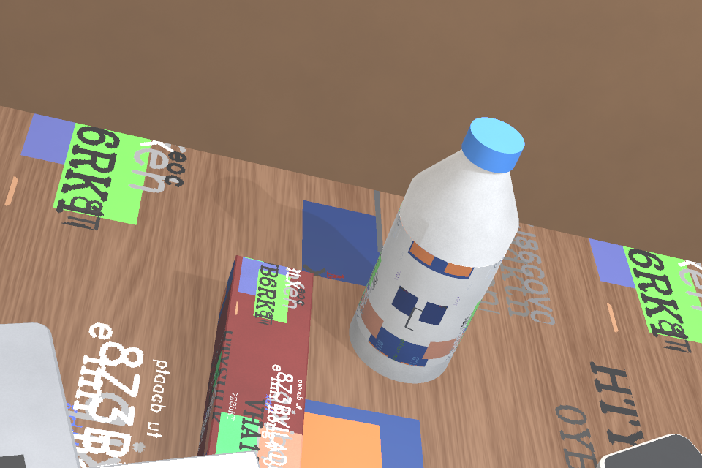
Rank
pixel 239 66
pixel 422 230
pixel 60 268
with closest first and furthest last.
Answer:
pixel 422 230 < pixel 60 268 < pixel 239 66

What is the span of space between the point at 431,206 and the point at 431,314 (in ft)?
0.216

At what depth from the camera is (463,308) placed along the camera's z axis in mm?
639

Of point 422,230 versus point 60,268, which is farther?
point 60,268

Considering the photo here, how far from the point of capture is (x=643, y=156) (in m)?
0.853

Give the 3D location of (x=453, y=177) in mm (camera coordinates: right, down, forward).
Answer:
(54, -30, 603)

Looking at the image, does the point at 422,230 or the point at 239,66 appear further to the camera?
the point at 239,66

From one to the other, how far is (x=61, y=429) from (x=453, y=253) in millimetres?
218

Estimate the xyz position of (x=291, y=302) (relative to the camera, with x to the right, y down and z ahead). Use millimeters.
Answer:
(-33, 38, 632)

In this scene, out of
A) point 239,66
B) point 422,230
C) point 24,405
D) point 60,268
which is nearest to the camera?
point 24,405

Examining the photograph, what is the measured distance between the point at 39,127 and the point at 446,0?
0.279m

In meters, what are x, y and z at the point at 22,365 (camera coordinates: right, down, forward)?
(-0.166, 0.066, 0.584)

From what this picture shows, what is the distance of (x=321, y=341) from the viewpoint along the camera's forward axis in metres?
0.678

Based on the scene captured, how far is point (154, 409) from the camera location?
23.74 inches

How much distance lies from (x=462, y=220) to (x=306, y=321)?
10.1 centimetres

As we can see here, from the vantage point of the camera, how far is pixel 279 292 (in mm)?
635

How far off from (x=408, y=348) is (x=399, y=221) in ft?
0.251

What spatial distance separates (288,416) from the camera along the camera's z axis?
571 millimetres

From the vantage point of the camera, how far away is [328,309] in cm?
70.0

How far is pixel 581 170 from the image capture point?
85.9 centimetres

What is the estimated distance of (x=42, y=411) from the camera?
566 mm

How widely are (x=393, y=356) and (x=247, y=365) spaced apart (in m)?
0.106
